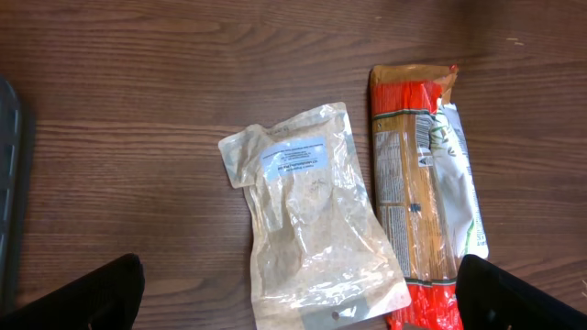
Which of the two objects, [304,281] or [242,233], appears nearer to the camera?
[304,281]

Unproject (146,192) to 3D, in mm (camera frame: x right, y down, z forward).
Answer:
(-154, 28, 307)

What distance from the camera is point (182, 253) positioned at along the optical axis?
0.307 meters

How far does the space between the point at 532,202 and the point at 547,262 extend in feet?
0.264

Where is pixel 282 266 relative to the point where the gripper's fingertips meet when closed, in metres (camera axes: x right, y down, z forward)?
(-0.012, 0.067, 0.204)

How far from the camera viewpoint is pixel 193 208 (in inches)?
12.38

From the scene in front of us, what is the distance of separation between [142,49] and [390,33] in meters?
0.303

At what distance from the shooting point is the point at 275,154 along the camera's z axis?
30.3 centimetres

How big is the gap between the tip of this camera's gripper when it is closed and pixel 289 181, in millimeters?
210

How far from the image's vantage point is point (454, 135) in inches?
13.21

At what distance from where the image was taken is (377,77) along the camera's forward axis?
35.2cm

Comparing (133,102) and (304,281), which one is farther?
(133,102)

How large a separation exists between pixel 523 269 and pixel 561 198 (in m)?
0.117

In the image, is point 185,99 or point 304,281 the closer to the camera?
point 304,281

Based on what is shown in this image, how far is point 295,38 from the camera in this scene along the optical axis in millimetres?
362

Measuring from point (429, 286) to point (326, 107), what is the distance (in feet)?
0.717

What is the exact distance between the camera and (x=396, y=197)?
0.322 metres

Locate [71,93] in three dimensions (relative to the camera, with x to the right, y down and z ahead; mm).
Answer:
(-232, -76, 306)

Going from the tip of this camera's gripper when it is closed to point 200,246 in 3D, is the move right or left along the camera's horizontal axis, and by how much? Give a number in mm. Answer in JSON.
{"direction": "left", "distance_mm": 98}

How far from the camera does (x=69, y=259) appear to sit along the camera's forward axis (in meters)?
0.287

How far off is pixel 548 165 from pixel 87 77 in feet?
1.923

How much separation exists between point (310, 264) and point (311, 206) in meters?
0.057

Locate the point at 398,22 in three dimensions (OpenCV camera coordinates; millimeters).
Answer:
(138, -191, 393)

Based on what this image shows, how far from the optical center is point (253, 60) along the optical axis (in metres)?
0.348

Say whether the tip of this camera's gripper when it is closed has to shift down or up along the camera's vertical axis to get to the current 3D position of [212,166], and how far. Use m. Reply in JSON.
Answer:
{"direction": "up", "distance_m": 0.033}
